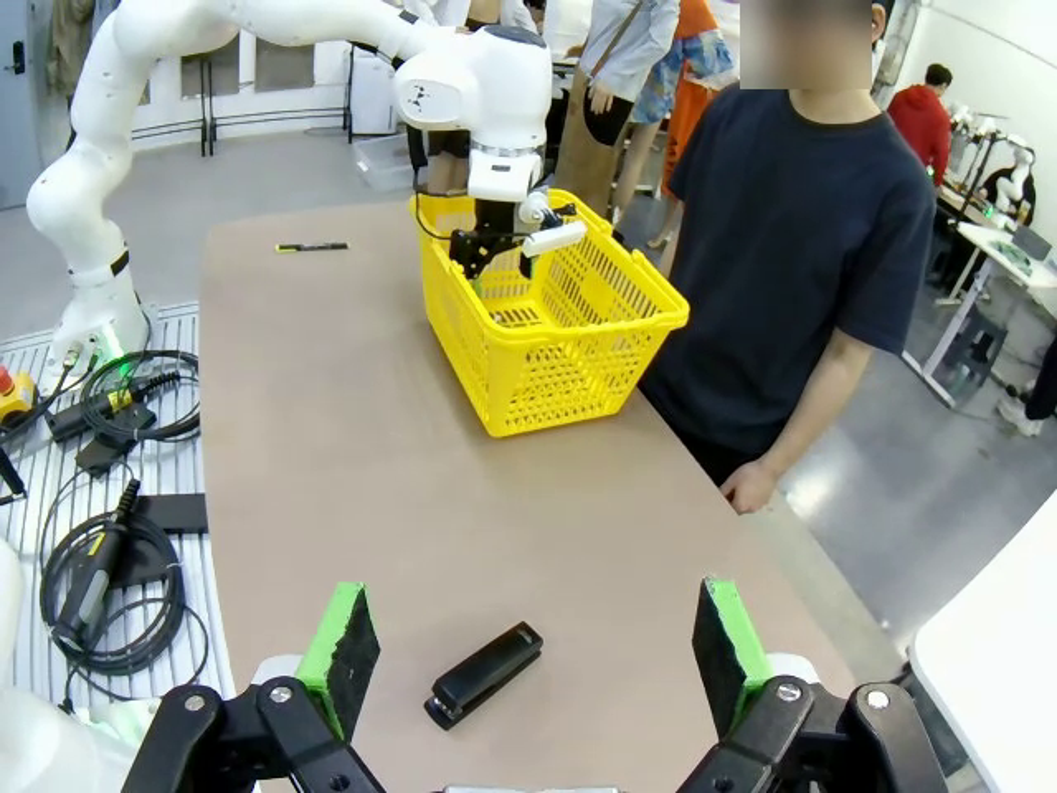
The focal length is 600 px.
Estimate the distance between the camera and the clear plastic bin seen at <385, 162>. 337 centimetres
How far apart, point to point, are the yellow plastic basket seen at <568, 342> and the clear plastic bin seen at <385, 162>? 322 centimetres
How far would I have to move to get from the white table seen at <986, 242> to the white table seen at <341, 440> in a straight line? 312 centimetres
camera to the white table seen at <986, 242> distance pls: 231 centimetres
